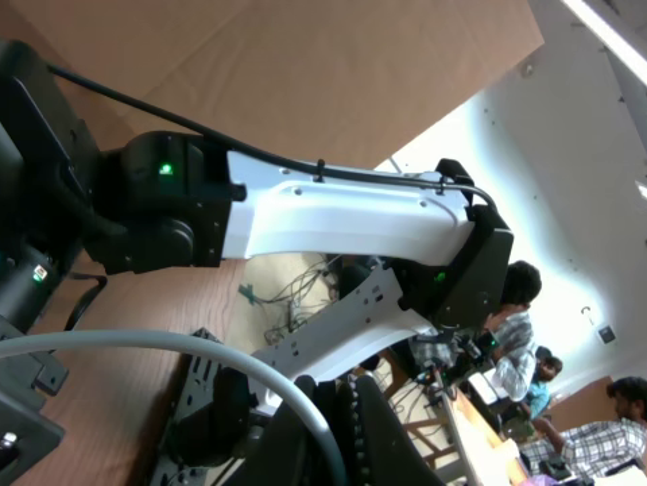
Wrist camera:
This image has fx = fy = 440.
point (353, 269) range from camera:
2.15 m
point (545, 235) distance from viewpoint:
4.28 m
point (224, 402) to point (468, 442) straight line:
1.37 m
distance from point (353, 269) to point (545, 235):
2.97 m
